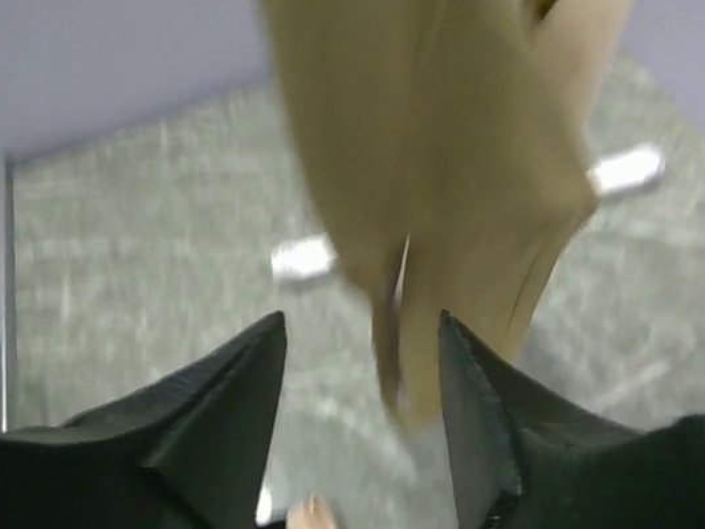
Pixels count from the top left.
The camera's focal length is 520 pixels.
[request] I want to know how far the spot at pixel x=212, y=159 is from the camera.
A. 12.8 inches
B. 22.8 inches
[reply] B.
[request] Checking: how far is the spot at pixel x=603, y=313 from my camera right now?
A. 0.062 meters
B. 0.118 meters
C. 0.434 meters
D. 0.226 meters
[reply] C.
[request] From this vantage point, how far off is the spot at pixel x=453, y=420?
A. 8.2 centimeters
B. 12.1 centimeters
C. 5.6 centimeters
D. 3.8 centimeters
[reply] B.
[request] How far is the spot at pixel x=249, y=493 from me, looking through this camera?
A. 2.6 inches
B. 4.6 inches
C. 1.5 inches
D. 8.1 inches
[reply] B.
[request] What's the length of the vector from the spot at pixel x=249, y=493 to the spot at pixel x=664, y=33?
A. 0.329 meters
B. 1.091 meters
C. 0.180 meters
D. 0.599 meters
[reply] D.
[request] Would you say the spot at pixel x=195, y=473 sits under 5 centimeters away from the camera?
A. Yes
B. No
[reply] B.
